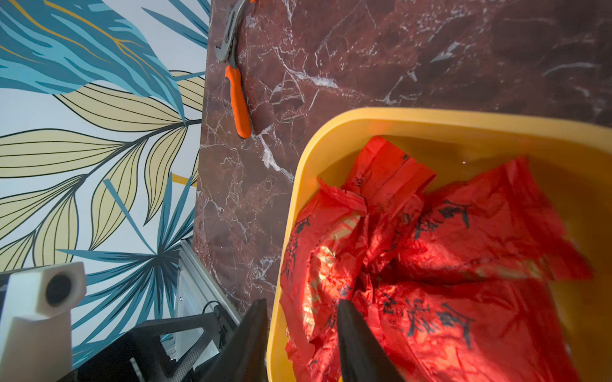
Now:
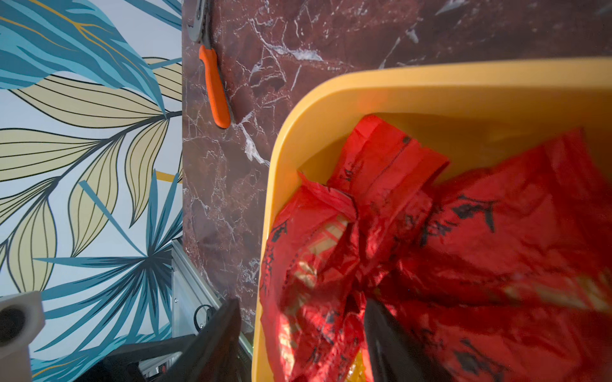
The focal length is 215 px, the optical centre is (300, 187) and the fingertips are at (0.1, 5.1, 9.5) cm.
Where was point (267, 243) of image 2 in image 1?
[291, 234]
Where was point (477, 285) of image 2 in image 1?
[455, 267]
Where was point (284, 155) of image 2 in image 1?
[308, 165]
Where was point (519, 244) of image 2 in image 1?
[486, 237]
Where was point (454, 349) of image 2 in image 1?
[437, 311]
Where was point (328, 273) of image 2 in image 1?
[343, 256]
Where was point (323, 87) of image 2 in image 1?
[343, 115]
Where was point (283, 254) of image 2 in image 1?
[307, 241]
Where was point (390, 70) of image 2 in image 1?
[395, 109]
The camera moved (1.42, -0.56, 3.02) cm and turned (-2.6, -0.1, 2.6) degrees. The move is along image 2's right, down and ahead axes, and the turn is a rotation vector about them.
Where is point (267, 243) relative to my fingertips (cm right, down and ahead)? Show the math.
Match in image 1: (291, 234)
Lens distortion: small
With the camera's turn undone = (291, 234) rotated by (2.6, 0.1, -2.6) degrees = (293, 224)
Shift in x = 293 - 267 = 26 px
Pixels from centre = 293 - 300 = -7 px
Depth = (focal length * move right - pixels from centre * move ahead) / shift = (215 * 1.42 - (-7) * 3.02) / 26 = (305.3 - (-21.14)) / 26 = 326.44 / 26 = 12.6 cm
Right of the camera: about -1.9 cm
Down from the camera: about 3.0 cm
From the fingertips = (right, down, depth) - fingertips = (-1.9, 3.0, 12.6) - (0.1, 5.1, 9.5) = (-2.0, -2.1, 3.1) cm
Between the fingers? no
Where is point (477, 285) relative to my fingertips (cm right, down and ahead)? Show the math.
Match in image 1: (455, 267)
Lens distortion: small
With the camera's turn undone = (455, 267) rotated by (2.6, 0.1, -2.6) degrees = (456, 249)
Shift in y = 249 - 285 = -36 px
Pixels from centre = 249 - 187 = 62 px
Depth = (focal length * move down - pixels from centre * move ahead) / shift = (215 * (-0.56) - 62 * 3.02) / (-36) = (-120.4 - 187.24) / (-36) = -307.64 / (-36) = 8.5 cm
Right of the camera: about 7.0 cm
Down from the camera: about 3.6 cm
From the fingertips = (right, down, depth) - fingertips = (7.0, 3.6, 8.5) - (0.1, 5.1, 9.5) = (6.9, -1.5, -1.0) cm
Between the fingers? no
